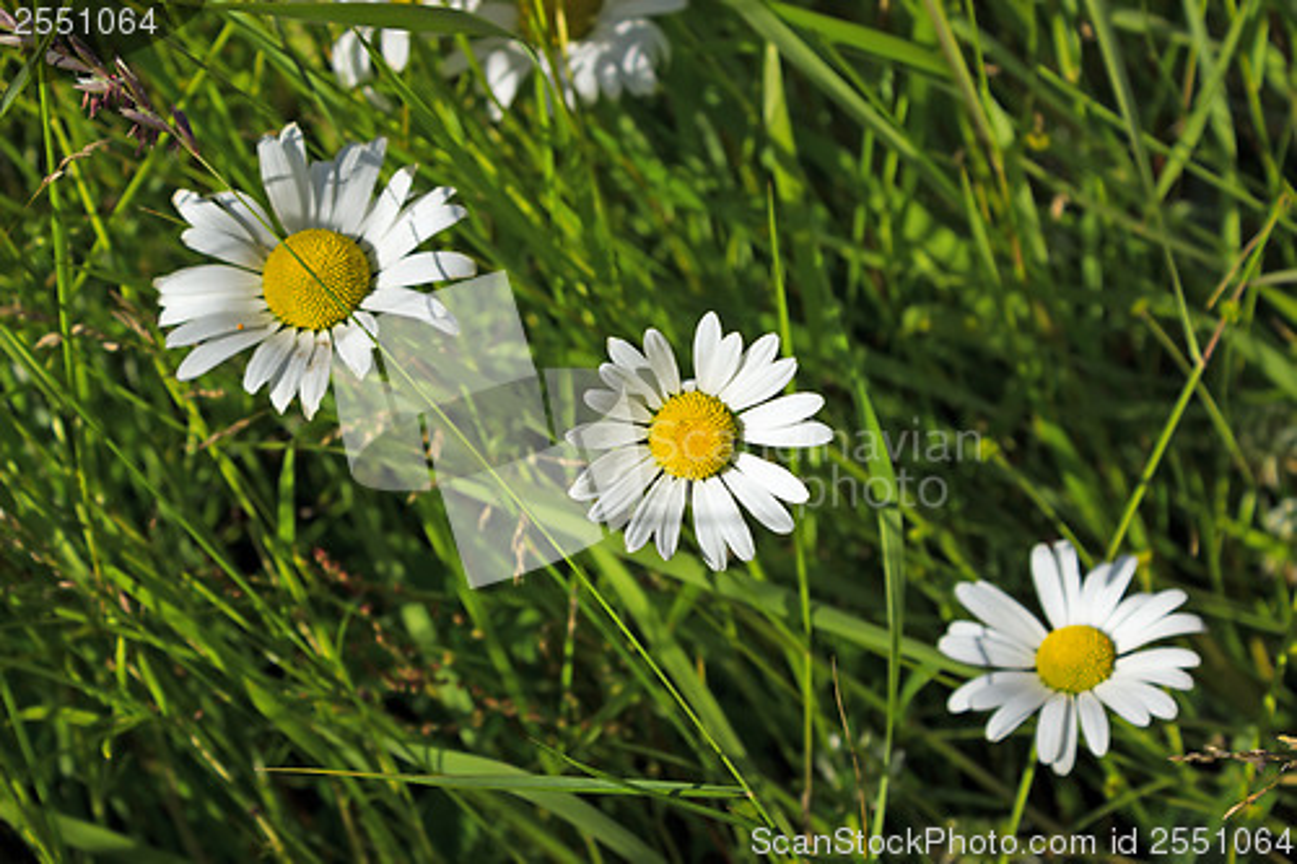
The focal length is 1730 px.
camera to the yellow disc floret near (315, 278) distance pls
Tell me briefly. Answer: The depth is 23.6 centimeters.
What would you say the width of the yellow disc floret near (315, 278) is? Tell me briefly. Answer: Best guess: 1.6 centimeters.
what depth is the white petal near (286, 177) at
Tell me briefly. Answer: Looks like 25.8 centimeters.
